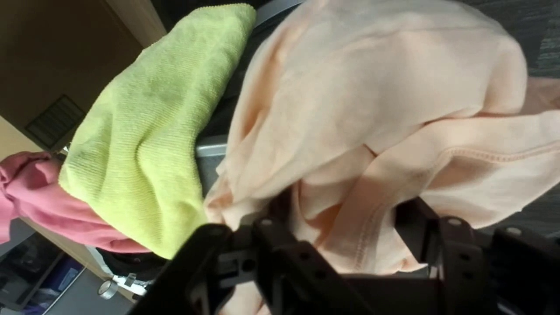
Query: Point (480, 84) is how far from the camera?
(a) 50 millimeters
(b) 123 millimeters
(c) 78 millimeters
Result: (b) 123 millimeters
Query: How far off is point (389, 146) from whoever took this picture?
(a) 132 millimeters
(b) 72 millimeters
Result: (a) 132 millimeters
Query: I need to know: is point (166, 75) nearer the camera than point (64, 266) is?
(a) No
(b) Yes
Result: (b) Yes
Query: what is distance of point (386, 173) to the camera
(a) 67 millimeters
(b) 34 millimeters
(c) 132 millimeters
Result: (c) 132 millimeters
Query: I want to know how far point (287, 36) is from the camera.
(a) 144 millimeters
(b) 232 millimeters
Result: (a) 144 millimeters
